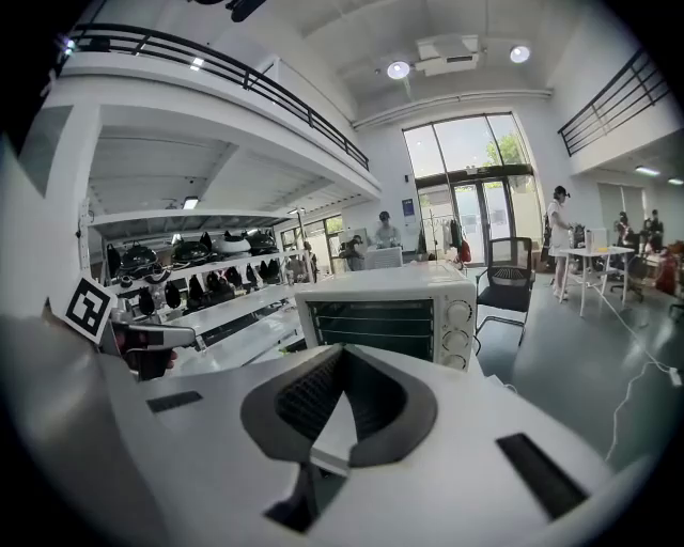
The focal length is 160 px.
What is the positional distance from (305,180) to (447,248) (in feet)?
12.513

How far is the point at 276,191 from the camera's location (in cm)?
336.0

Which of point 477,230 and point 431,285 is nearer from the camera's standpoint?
point 431,285

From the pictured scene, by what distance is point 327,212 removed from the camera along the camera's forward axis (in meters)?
5.416

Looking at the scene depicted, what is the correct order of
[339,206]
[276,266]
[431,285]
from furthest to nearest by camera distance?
[339,206] → [276,266] → [431,285]

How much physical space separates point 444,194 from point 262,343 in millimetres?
5058

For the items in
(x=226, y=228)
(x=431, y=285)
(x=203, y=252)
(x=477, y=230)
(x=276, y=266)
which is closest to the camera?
(x=431, y=285)

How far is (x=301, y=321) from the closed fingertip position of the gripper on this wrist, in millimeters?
362

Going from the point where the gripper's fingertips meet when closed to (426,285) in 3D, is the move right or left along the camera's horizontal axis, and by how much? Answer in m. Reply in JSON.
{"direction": "right", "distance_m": 0.164}

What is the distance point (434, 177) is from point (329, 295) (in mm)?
4937

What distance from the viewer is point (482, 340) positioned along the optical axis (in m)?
1.376

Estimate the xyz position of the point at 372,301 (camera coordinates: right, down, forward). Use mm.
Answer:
(62, 82, 367)

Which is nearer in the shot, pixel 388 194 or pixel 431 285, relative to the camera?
pixel 431 285

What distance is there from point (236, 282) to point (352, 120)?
5.390 metres

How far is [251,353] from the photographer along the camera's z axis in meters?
1.298

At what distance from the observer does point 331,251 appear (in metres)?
5.880

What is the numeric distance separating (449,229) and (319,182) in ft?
11.079

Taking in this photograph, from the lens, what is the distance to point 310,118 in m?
2.176

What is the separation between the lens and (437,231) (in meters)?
3.941

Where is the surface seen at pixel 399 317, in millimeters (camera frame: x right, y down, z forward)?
(124, 119, 353)

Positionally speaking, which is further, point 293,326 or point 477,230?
point 477,230

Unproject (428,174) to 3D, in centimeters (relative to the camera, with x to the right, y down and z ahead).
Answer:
(230.4, -258.1, 387.2)

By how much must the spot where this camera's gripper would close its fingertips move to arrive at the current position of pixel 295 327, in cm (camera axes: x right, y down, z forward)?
(-58.5, 66.4, 167.4)

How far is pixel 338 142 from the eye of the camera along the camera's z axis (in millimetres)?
3135

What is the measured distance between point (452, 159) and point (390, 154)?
69.61 inches

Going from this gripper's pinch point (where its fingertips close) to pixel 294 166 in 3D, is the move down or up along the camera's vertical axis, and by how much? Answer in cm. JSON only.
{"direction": "up", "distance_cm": 183.4}

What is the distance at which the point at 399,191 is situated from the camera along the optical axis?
4196mm
